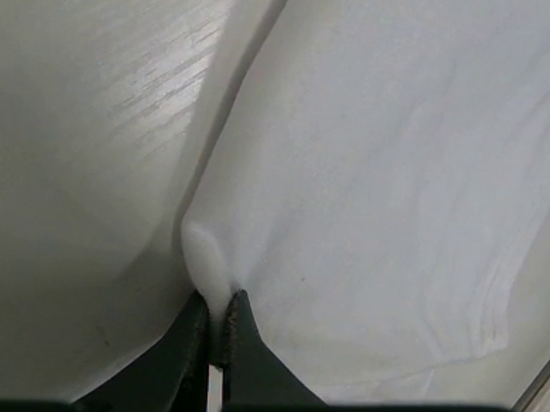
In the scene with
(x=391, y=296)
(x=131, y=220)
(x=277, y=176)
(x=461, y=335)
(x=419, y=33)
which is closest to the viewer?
(x=131, y=220)

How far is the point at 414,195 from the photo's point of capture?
19.4cm

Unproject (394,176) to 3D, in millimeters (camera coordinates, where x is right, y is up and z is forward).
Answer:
(38, 9, 182)

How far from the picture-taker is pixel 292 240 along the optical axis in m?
0.159

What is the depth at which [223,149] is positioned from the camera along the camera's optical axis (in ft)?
0.434

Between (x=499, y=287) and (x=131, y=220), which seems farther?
(x=499, y=287)

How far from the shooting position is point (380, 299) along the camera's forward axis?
0.662ft

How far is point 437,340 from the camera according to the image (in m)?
0.237

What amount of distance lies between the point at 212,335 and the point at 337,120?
73 mm

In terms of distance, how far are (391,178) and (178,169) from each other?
3.17 inches

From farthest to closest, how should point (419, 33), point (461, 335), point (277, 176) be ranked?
point (461, 335)
point (419, 33)
point (277, 176)

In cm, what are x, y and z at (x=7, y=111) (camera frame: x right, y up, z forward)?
(-4.7, 1.7, 9.7)

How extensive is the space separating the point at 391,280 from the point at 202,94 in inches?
4.35

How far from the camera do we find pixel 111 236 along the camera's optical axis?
0.120 m

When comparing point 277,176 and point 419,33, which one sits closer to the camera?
point 277,176

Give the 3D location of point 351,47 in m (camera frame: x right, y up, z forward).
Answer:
(0.020, 0.041, 0.148)

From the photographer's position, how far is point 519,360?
14.01 inches

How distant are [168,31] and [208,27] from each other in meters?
0.010

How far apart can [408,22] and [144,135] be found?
86 millimetres

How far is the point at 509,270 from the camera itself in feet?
0.892

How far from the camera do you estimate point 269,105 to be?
0.135 metres

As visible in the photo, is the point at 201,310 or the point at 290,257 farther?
the point at 290,257

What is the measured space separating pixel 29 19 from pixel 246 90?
0.051 m
